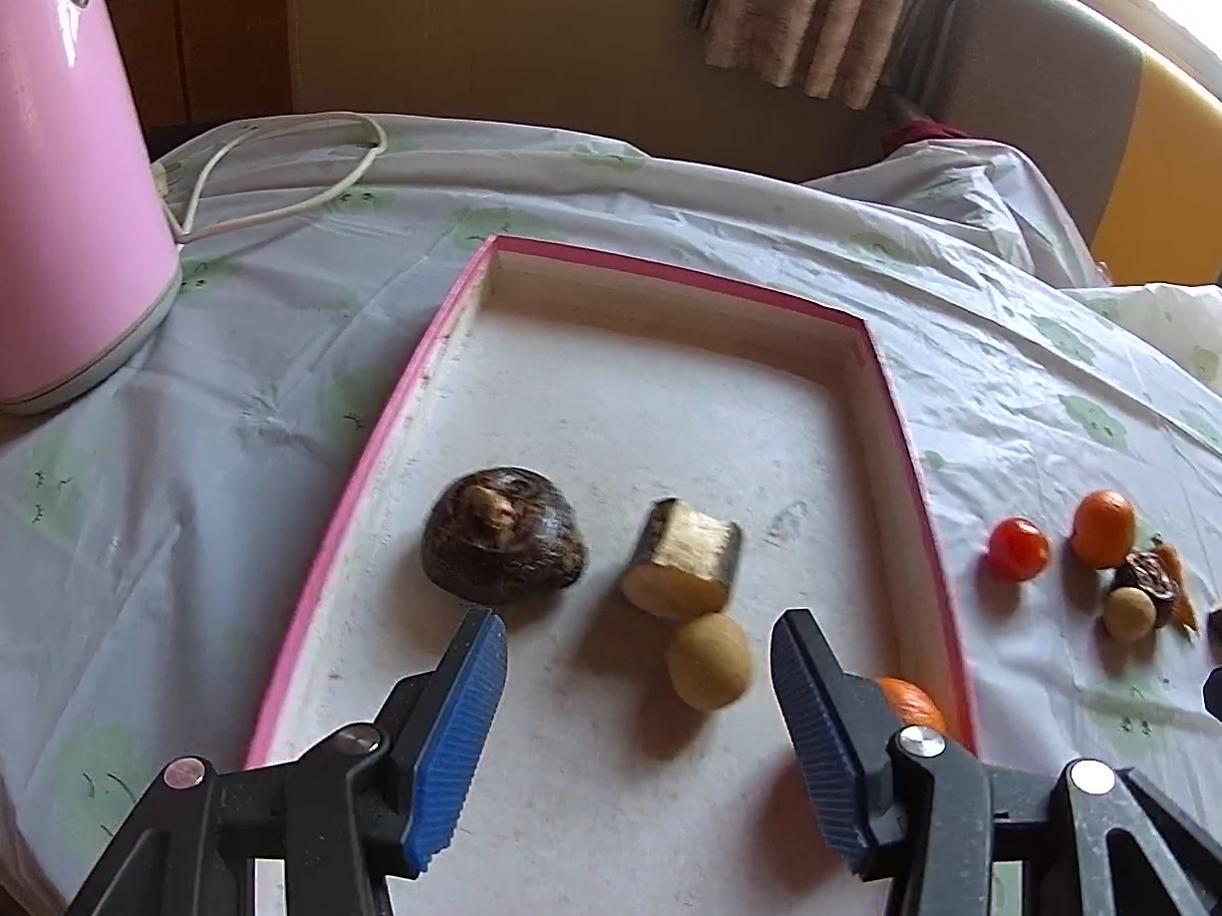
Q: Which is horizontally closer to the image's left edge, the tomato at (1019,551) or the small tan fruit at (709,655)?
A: the small tan fruit
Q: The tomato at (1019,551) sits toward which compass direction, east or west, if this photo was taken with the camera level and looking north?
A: east
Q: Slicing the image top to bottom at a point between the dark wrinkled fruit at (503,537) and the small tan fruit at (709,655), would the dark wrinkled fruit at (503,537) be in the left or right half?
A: left
